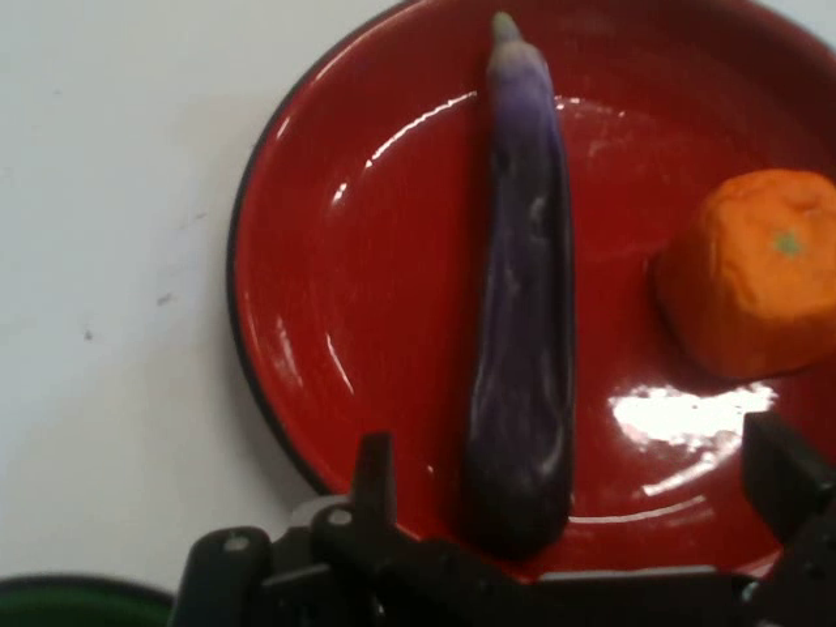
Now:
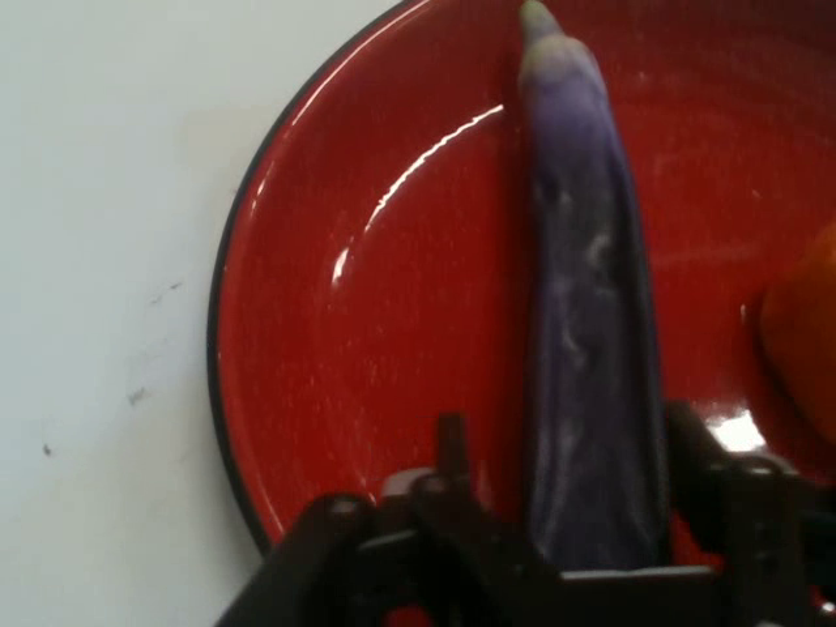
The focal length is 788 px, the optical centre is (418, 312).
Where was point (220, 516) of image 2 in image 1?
[226, 393]
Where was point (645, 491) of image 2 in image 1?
[548, 380]
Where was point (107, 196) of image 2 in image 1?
[147, 142]
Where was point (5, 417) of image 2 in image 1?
[58, 308]
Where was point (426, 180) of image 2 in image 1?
[407, 147]
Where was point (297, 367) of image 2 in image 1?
[294, 282]
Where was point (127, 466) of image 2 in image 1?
[155, 352]
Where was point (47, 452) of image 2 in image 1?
[89, 338]
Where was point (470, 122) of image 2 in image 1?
[446, 104]
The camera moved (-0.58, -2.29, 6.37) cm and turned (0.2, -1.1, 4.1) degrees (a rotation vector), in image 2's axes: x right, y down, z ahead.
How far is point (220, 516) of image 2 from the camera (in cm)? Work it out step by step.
In image 1: (226, 393)
Lens distortion: small
Corrected for the turn = (226, 393) rotated by (-0.2, 1.1, -4.1) degrees = (248, 408)
Disparity in y = 408 - 516 = -108 px
Pixels from centre = 408 - 312 = 96 px
Depth = (focal length · move down - pixels from centre · move ahead) / disparity = (788 · (-2.29) - 96 · 6.37) / (-108) = (-1804.52 - 611.52) / (-108) = -2416.04 / (-108) = 22.4 cm
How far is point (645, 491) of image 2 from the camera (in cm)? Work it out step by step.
In image 1: (548, 380)
Lens distortion: small
Corrected for the turn = (548, 380) rotated by (-0.2, 1.1, -4.1) degrees = (568, 373)
Disparity in y = 373 - 491 = -118 px
Pixels from centre = 373 - 312 = 61 px
Depth = (focal length · move down - pixels from centre · move ahead) / disparity = (788 · (-2.29) - 61 · 6.37) / (-118) = (-1804.52 - 388.57) / (-118) = -2193.09 / (-118) = 18.6 cm
